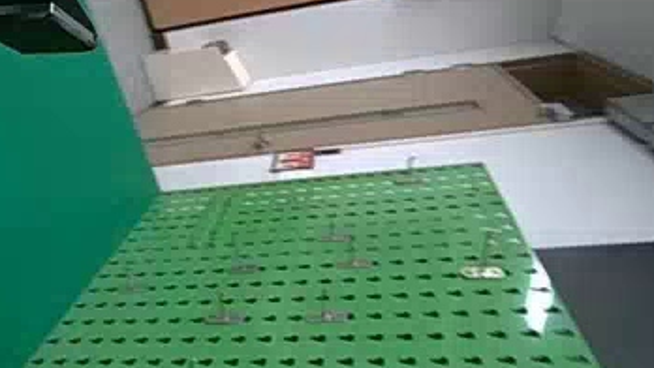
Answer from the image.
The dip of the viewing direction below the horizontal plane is 26 deg.
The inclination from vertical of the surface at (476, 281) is 84 deg.
